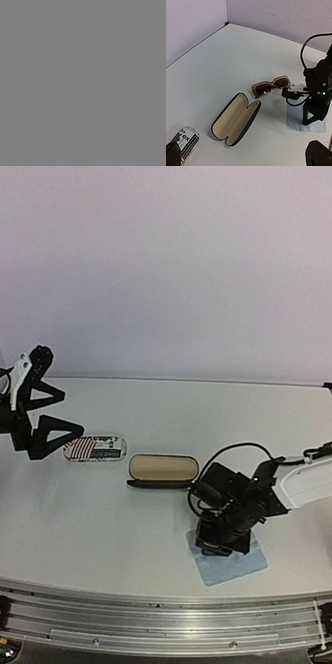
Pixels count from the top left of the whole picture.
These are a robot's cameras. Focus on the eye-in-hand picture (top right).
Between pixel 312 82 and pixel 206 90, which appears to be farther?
pixel 206 90

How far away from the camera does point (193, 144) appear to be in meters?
0.358

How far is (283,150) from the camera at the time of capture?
378 mm

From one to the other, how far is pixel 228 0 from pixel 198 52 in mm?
422

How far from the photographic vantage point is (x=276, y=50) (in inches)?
27.37

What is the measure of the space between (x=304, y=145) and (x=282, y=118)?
11.0 centimetres

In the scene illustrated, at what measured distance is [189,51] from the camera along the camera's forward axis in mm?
686

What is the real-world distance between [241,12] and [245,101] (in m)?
0.628

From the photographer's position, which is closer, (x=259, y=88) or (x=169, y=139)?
(x=169, y=139)

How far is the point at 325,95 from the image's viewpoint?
1.087 ft

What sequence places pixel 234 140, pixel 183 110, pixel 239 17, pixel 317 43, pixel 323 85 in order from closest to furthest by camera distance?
pixel 323 85 → pixel 234 140 → pixel 183 110 → pixel 317 43 → pixel 239 17

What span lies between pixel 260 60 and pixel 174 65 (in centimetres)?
38.7

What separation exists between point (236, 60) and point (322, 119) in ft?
1.410

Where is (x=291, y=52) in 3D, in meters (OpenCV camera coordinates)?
(0.209, -0.147, 0.690)

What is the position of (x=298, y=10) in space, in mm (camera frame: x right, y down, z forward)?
(260, -374, 677)

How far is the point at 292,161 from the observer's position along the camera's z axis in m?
0.356

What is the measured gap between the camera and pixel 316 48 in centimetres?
75.4

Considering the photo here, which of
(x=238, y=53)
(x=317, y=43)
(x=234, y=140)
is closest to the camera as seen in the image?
(x=234, y=140)

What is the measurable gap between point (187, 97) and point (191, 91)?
1.26 inches

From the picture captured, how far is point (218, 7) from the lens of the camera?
0.797 meters

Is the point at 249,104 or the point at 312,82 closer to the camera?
the point at 312,82

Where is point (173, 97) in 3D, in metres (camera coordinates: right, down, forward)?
(-0.273, 0.055, 0.493)

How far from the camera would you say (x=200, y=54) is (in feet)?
2.201
